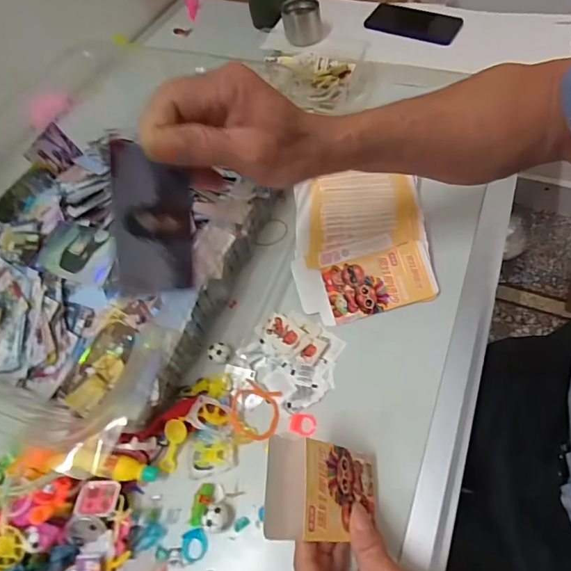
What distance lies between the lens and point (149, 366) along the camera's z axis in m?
0.388

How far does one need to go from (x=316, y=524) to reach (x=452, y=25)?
0.786 meters

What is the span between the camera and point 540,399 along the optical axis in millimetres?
475

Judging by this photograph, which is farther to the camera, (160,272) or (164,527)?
(164,527)

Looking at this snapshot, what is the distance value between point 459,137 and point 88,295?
0.390 m

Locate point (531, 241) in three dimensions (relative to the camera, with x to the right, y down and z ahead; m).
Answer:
(0.819, -0.146, 1.278)

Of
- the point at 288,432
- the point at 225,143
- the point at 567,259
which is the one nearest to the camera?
the point at 225,143

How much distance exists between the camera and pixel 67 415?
1.356 feet

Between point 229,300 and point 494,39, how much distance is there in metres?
0.651

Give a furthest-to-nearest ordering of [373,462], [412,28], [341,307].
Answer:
[412,28] > [341,307] > [373,462]

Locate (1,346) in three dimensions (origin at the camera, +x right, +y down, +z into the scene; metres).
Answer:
(-0.276, 0.059, 0.455)

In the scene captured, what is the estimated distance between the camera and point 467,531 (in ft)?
1.419

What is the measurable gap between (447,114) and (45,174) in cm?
50.4

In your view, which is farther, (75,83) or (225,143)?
(75,83)

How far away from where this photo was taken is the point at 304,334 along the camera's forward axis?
45.1cm

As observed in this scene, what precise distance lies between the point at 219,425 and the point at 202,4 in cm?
93.4

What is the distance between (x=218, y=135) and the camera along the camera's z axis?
0.254m

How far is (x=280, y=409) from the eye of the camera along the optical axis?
41.4cm

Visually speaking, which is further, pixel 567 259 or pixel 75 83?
pixel 567 259

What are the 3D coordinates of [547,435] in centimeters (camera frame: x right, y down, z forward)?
(30.3, 17.2, 44.8)

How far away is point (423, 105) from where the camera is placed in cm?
31.8

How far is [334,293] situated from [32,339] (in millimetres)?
302

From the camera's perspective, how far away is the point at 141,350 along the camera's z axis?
38.3 cm
